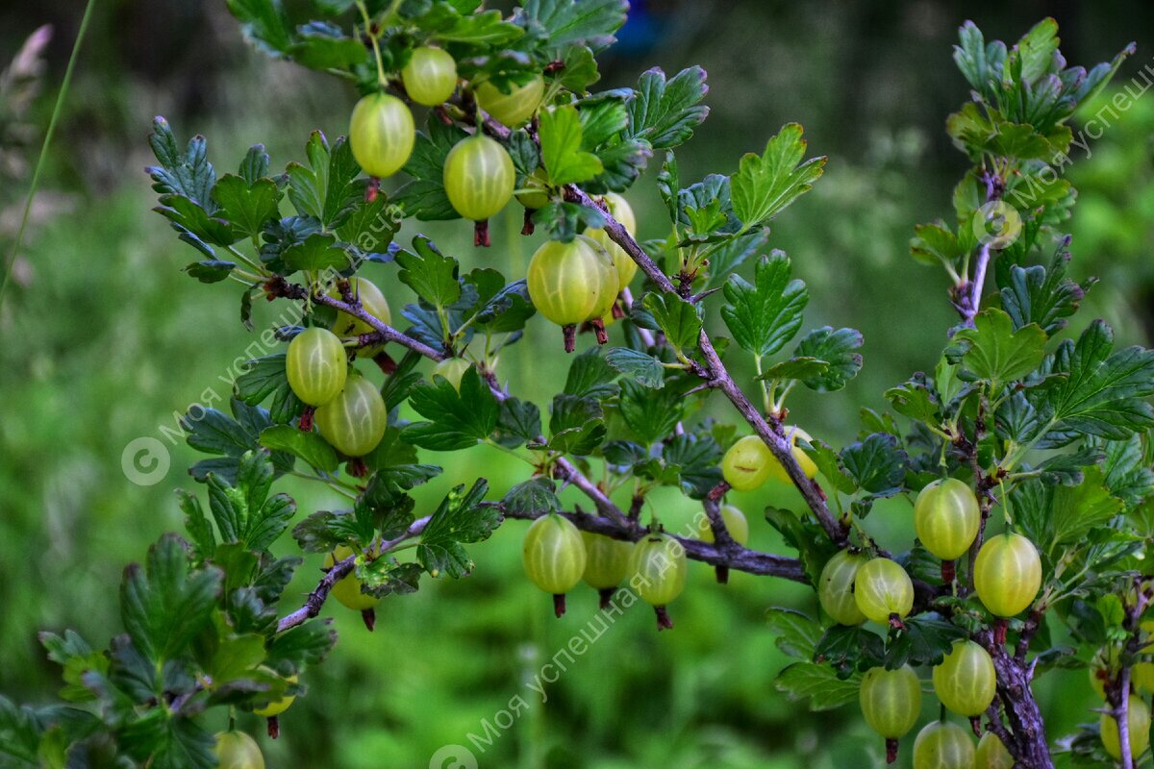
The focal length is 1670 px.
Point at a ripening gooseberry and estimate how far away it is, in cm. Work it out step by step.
Position in the image: (554, 557)
Edge pixels: (549, 513), (561, 613)
Apparent size = √((561 - 549)² + (613 - 513)²) = 101 px
Physical size ≈ 2.7 cm
Distance from the camera = focal length × physical size / apparent size = 1670 × 2.7 / 101 = 44.6 cm
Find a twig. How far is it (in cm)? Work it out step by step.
Position in the image: (691, 547)
Edge pixels: (507, 509), (807, 577)
Apparent size = √((807 - 507)² + (577 - 509)²) = 308 px
Physical size ≈ 8.5 cm
Distance from the camera = focal length × physical size / apparent size = 1670 × 8.5 / 308 = 46.1 cm
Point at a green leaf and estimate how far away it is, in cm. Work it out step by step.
Position in the image: (166, 601)
Edge pixels: (150, 659), (183, 542)
Apparent size = √((183 - 150)² + (659 - 542)²) = 122 px
Physical size ≈ 2.7 cm
Distance from the camera = focal length × physical size / apparent size = 1670 × 2.7 / 122 = 37.0 cm
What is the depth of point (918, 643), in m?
0.423
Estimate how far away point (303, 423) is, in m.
0.438
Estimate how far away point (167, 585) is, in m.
0.368
